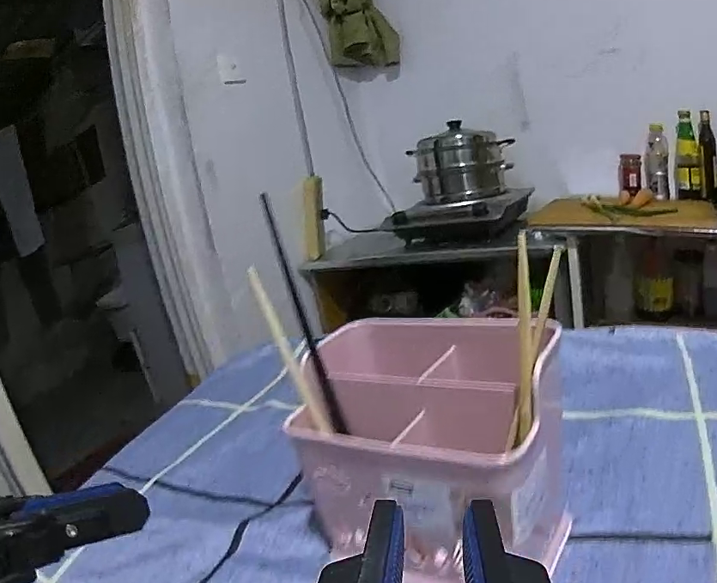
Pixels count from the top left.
Depth-wise, of point 336,17 and point 40,52, the nearer is point 336,17.
Point 308,108 appears at a camera distance of 1.54 metres.
From the camera's viewpoint, the farther of point 489,137 and point 72,282 is point 72,282.
The z-distance from the camera to point 283,502 is 0.40 metres.
The camera sees point 714,480 at a depth of 0.29 metres.
